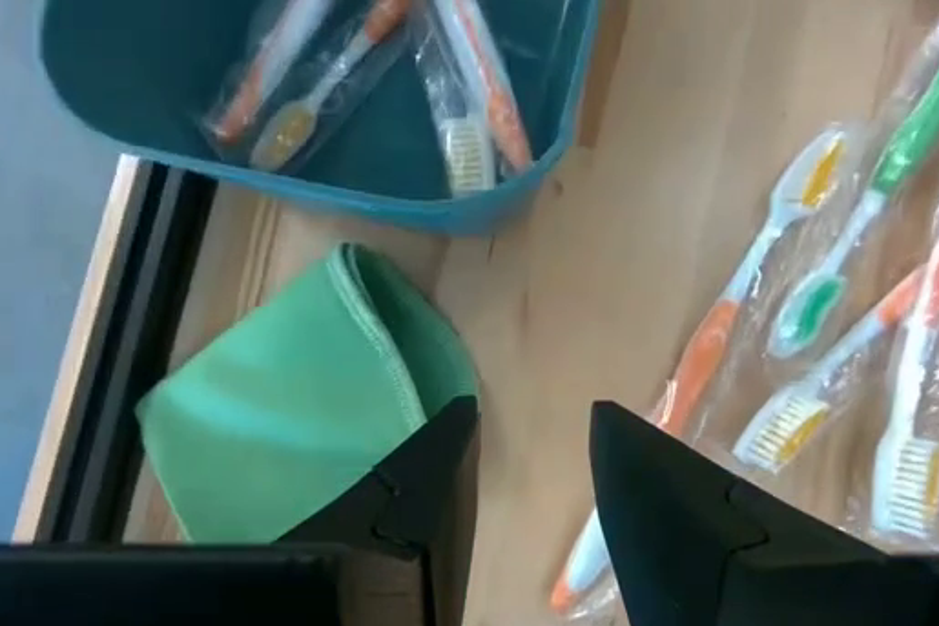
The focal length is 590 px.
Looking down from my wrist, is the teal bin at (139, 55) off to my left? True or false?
True
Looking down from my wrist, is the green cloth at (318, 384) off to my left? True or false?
True
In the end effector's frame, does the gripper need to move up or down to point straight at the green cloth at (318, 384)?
Down
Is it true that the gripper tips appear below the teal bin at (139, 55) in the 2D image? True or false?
True
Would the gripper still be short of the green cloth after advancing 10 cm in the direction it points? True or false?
False
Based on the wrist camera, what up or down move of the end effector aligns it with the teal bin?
Up: 7.4 cm
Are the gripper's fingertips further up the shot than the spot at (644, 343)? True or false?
False
